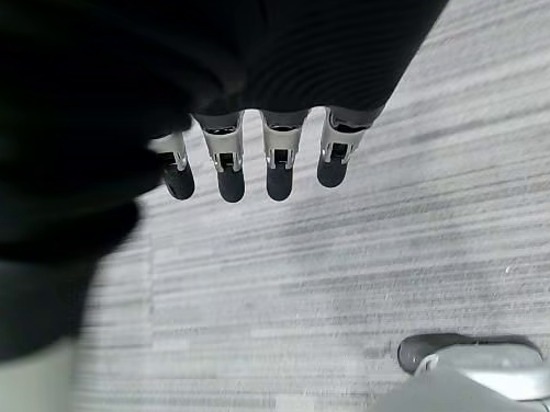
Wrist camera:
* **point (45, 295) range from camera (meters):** 0.062
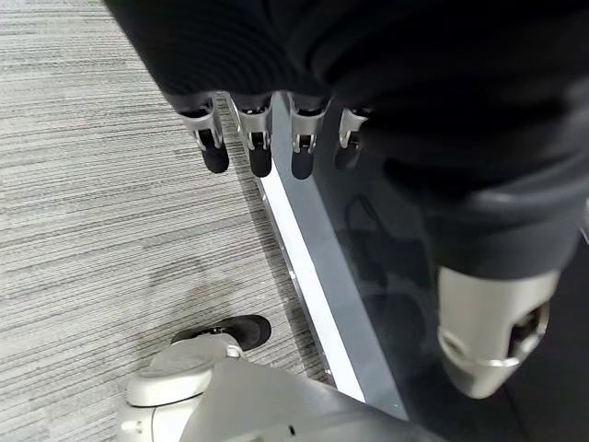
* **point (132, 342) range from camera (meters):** 0.514
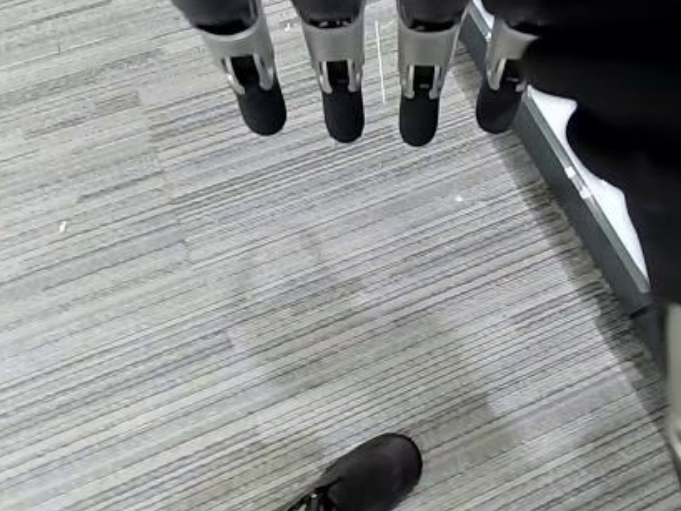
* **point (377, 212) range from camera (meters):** 0.661
